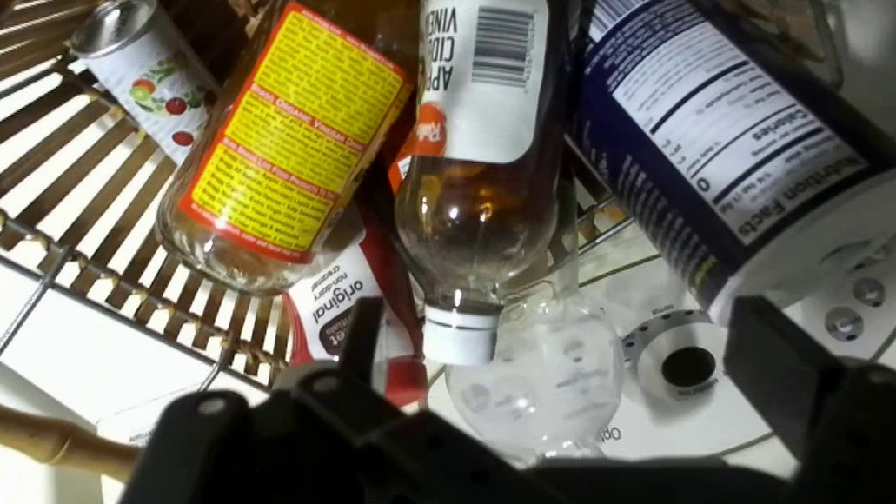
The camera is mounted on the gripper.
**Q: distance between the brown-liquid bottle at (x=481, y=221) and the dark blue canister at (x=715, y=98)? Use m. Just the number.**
0.091

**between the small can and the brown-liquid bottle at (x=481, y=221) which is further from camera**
small can

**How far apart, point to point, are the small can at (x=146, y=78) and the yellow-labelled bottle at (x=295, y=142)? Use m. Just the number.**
0.078

